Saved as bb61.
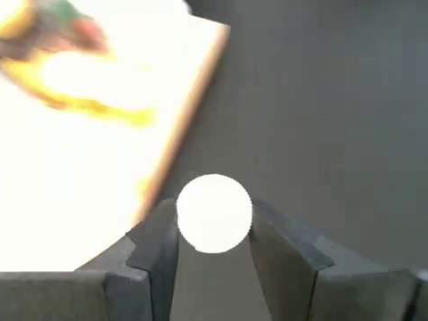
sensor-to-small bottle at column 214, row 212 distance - 0.095 meters
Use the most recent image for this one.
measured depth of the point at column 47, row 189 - 0.304 meters
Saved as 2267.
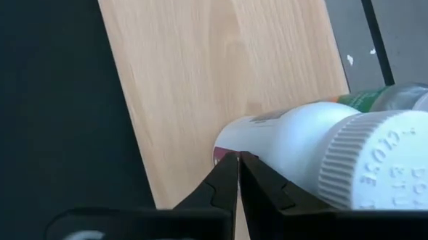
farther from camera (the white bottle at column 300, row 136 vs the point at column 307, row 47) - the point at column 307, row 47
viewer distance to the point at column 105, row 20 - 0.175 meters
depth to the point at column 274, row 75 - 0.204 meters
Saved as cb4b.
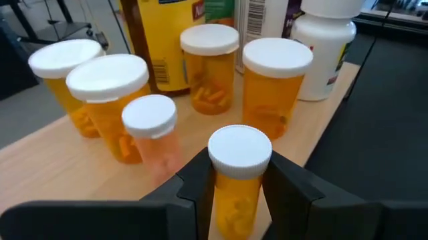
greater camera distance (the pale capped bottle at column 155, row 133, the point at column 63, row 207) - the pale capped bottle at column 155, row 133
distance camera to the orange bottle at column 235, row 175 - 0.088 meters
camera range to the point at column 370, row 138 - 0.234 meters
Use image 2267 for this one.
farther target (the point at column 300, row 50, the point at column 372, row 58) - the point at column 372, row 58
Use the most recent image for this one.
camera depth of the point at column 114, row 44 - 2.342 meters
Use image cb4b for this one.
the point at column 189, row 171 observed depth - 0.078 meters
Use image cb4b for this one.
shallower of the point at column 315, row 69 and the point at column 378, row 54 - the point at column 315, row 69
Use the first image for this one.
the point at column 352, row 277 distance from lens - 0.055 meters
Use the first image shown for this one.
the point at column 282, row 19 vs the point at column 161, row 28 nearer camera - the point at column 161, row 28
